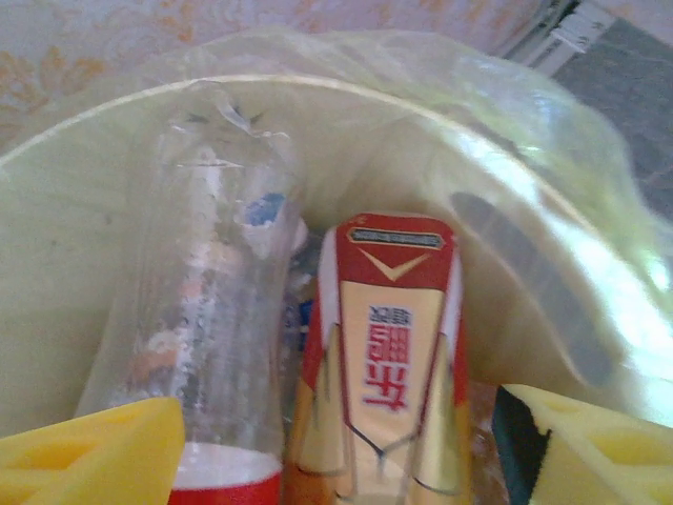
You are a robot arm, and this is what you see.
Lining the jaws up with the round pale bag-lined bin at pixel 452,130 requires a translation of 3.7 cm right and 5.0 cm up.
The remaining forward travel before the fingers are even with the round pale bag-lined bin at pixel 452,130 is 6.8 cm.
